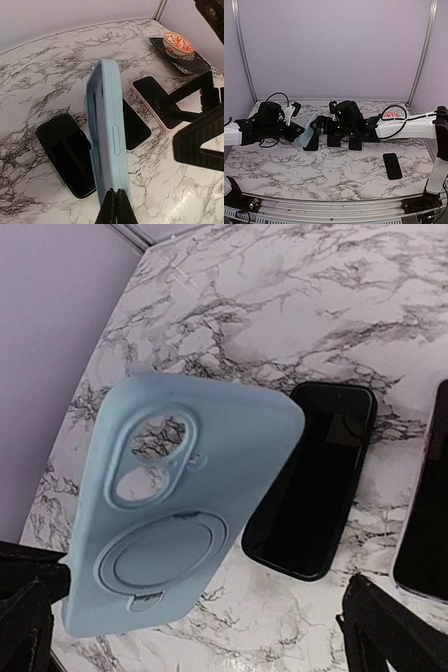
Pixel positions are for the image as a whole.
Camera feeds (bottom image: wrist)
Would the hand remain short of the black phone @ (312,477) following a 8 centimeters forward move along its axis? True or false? true
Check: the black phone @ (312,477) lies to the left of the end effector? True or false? false
